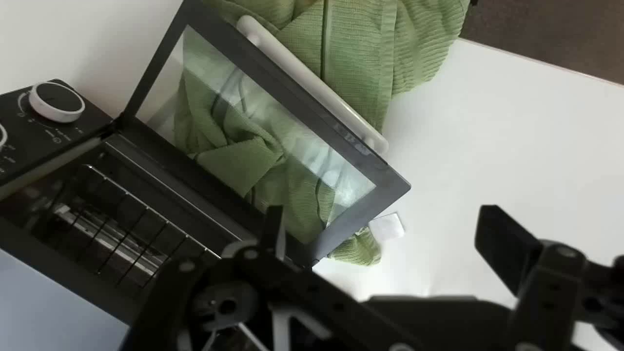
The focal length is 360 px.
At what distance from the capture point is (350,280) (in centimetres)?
49.9

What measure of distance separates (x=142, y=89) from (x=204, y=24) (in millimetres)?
103

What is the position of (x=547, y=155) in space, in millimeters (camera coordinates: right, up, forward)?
(273, 26, 421)

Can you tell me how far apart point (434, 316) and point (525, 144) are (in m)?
0.399

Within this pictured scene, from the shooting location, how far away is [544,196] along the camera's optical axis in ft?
1.443

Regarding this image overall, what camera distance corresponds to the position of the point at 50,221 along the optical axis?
40.7 centimetres

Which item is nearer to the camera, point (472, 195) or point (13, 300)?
point (13, 300)

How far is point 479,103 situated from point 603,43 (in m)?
0.926

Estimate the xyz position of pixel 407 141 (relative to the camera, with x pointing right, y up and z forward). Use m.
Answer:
(0.109, 0.042, 0.422)

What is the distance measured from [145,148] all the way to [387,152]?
281 mm

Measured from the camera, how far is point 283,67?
1.128 feet

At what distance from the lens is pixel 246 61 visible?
34.0 centimetres

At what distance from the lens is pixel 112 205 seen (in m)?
0.405

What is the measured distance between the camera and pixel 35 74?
409 mm

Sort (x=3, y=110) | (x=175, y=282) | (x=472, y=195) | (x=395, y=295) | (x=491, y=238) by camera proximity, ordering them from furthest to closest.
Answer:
(x=395, y=295) → (x=472, y=195) → (x=3, y=110) → (x=491, y=238) → (x=175, y=282)

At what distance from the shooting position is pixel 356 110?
39.0cm

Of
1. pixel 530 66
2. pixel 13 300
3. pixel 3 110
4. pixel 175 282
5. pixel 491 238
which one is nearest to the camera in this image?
pixel 175 282

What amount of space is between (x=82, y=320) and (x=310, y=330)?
26.5 centimetres

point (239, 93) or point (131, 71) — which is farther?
point (131, 71)

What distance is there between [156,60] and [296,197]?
204 millimetres

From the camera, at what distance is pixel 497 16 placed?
1.001 m

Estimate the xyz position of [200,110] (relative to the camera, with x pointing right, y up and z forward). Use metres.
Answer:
(-0.119, 0.070, 0.373)

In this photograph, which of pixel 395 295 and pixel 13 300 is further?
pixel 395 295
